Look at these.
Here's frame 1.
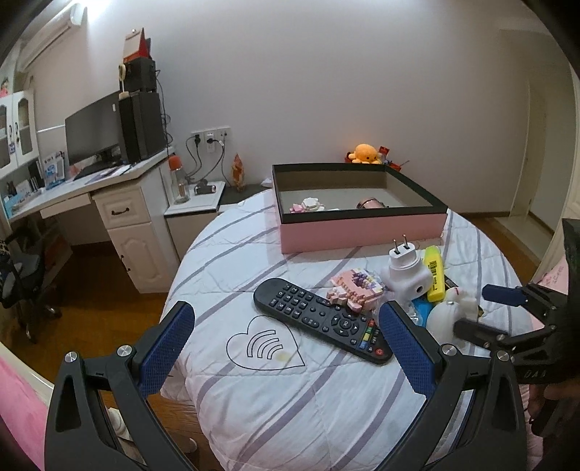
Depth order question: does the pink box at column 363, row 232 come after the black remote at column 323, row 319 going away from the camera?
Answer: yep
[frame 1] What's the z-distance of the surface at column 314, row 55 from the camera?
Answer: The camera is 40 inches from the surface at column 314, row 55.
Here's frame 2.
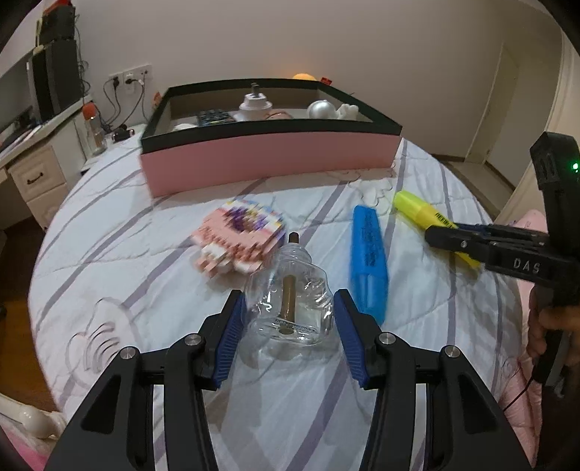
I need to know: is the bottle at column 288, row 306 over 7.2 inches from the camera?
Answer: nope
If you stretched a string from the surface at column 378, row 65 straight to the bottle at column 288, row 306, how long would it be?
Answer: Around 70 inches, point to point.
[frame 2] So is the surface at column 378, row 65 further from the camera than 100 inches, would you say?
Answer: nope
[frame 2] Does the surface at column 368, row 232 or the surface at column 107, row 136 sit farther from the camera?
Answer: The surface at column 107, row 136 is further.
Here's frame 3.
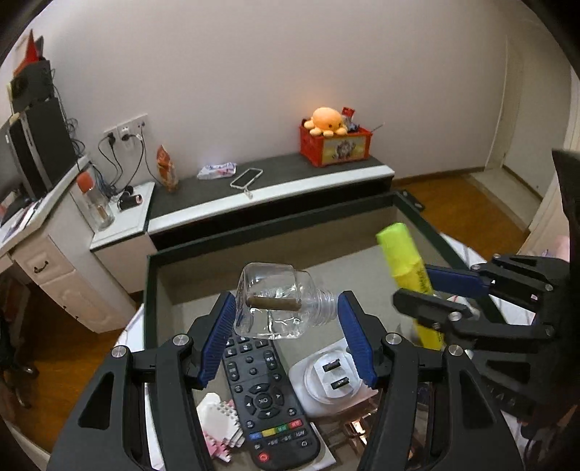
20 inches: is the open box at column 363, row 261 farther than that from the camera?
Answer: nope
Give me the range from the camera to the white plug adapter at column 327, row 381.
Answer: About 4 inches from the camera.
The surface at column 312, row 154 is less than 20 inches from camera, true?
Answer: nope
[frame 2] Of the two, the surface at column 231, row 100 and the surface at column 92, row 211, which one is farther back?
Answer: The surface at column 231, row 100 is more distant.
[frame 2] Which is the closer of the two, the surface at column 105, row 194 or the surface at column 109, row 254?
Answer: The surface at column 109, row 254 is the nearer one.
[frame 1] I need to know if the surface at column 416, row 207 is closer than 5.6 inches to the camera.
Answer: nope
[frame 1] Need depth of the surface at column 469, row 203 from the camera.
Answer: Roughly 69 inches from the viewpoint.
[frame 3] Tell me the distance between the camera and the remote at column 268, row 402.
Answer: Roughly 5 inches.
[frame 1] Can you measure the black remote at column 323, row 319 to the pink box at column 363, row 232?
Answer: About 6 inches.
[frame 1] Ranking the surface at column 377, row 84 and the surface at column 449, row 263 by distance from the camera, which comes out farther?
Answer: My answer is the surface at column 377, row 84.
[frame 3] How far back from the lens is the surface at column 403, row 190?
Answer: 62 inches from the camera.
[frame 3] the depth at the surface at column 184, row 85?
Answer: It's roughly 29 inches from the lens.
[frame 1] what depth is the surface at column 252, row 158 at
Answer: It's roughly 53 inches from the lens.
